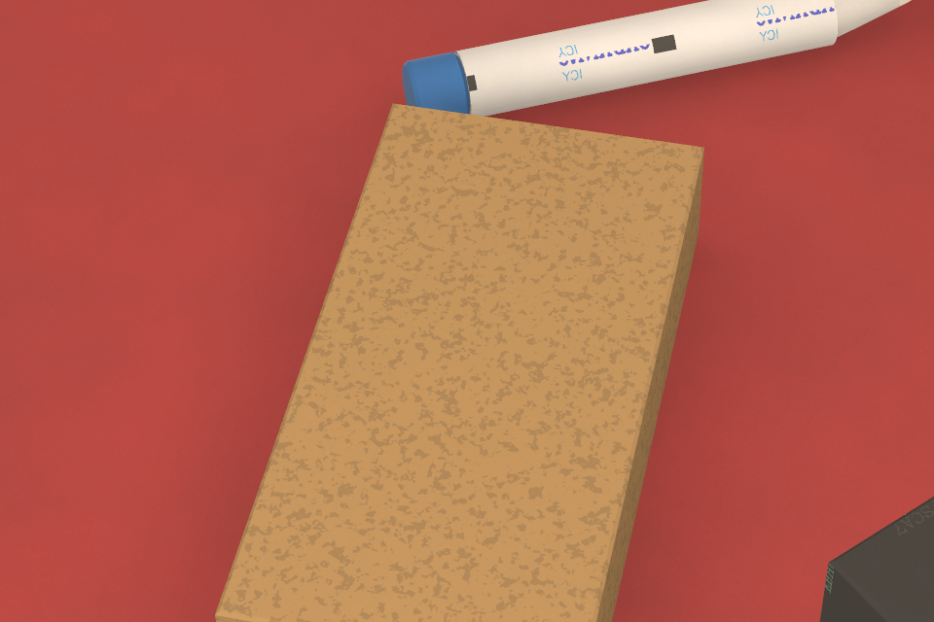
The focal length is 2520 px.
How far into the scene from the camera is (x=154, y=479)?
0.553 m

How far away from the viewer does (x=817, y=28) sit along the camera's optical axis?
2.061 ft

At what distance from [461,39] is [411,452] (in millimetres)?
161

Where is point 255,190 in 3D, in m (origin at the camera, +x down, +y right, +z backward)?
(-0.029, -0.051, -0.611)

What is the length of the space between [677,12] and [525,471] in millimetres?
159

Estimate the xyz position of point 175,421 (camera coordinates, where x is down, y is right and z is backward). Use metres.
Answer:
(0.025, -0.065, -0.564)

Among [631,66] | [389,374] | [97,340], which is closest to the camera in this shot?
[389,374]

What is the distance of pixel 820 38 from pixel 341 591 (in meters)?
0.215

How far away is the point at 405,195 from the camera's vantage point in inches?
22.28

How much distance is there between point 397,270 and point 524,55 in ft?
0.292

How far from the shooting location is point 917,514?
44.6 cm

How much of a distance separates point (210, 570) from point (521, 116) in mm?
153

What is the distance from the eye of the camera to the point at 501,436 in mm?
520

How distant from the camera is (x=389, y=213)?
56.2 cm

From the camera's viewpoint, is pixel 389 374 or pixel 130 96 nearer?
pixel 389 374

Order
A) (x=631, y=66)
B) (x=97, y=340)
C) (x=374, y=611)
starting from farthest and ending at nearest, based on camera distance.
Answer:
(x=631, y=66) → (x=97, y=340) → (x=374, y=611)

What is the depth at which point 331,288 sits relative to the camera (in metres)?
0.548

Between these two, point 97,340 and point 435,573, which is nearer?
point 435,573

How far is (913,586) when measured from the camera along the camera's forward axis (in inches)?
17.16

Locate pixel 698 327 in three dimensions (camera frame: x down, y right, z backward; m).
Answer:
(0.004, 0.053, -0.579)

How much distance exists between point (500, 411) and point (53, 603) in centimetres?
10.3

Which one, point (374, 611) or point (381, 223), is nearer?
point (374, 611)

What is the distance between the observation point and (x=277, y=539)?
504mm
